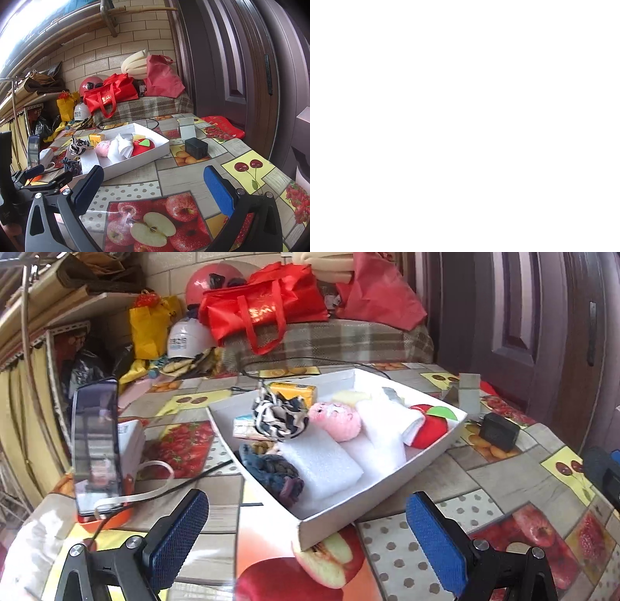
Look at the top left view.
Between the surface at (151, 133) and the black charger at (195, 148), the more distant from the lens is the surface at (151, 133).
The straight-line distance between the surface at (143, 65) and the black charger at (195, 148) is 75.3cm.
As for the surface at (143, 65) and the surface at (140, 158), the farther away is the surface at (143, 65).
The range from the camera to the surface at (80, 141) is 30.7cm.
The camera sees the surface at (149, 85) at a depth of 79.0cm.
